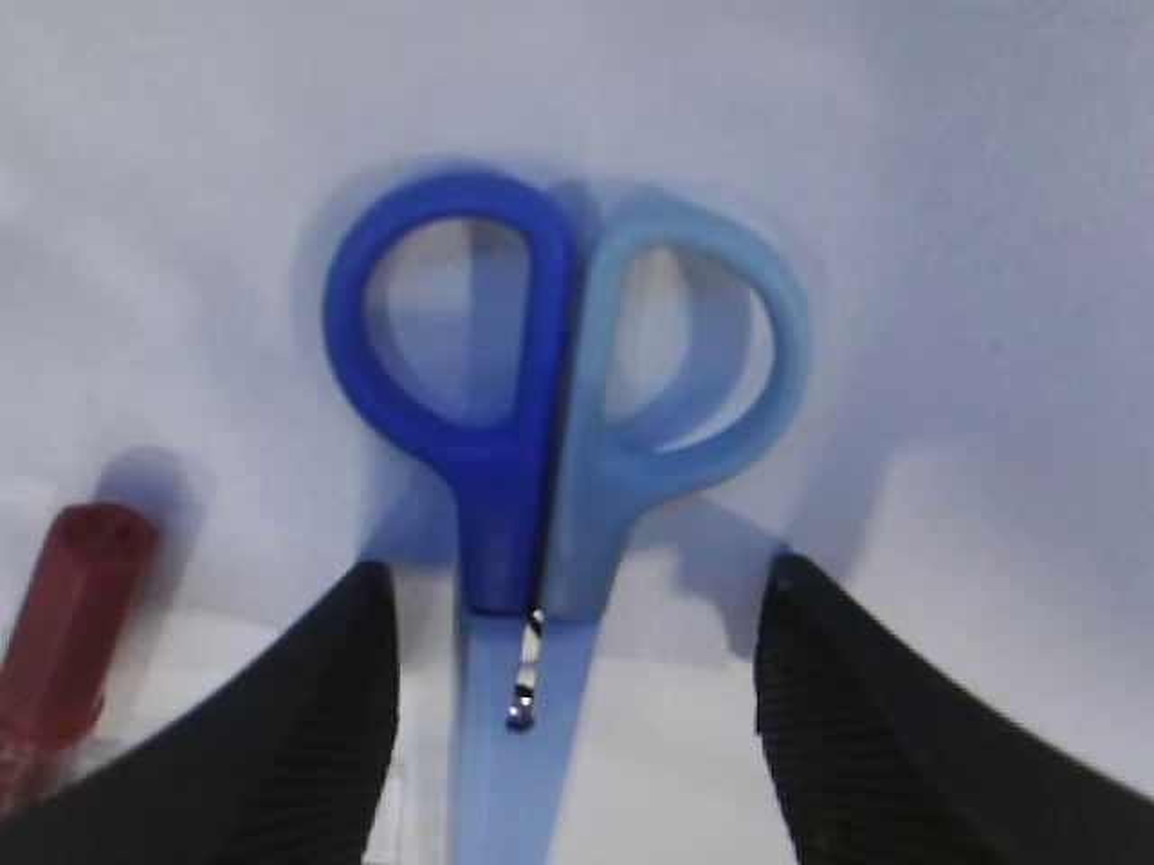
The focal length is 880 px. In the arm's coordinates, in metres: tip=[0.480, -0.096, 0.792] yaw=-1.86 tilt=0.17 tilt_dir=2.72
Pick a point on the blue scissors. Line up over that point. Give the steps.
Blue scissors: at (550, 494)
Going straight down, the gripper lands at: (571, 584)
Offset right in the image ~ -0.002 m
Offset up in the image ~ 0.019 m
Image right, in the arm's axes = (cos(yaw), sin(yaw)) = (cos(-1.86), sin(-1.86)) = (-0.285, -0.958)
Image up, in the arm's axes = (-sin(yaw), cos(yaw)) = (0.958, -0.285)
Move = offset right * image right + offset up * image up = -0.002 * (-0.285, -0.958) + 0.019 * (0.958, -0.285) = (0.019, -0.003) m
Target = tip + move = (0.480, -0.096) + (0.019, -0.003) = (0.499, -0.099) m
Length of the move = sqrt(0.019**2 + (-0.003)**2) = 0.019 m
Lined up before the move (within 0.02 m)? 0.019 < 0.02, so yes
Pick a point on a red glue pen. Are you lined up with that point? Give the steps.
Red glue pen: at (98, 550)
Going straight down, the gripper lands at: (571, 584)
Offset right in the image ~ -0.056 m
Offset up in the image ~ 0.015 m
Image right, in the arm's axes = (cos(yaw), sin(yaw)) = (cos(-1.86), sin(-1.86)) = (-0.285, -0.958)
Image up, in the arm's axes = (-sin(yaw), cos(yaw)) = (0.958, -0.285)
Move = offset right * image right + offset up * image up = -0.056 * (-0.285, -0.958) + 0.015 * (0.958, -0.285) = (0.030, 0.049) m
Target = tip + move = (0.480, -0.096) + (0.030, 0.049) = (0.510, -0.047) m
Length of the move = sqrt(0.030**2 + 0.049**2) = 0.057 m
Lined up (within 0.02 m)? 0.057 >= 0.02, so no
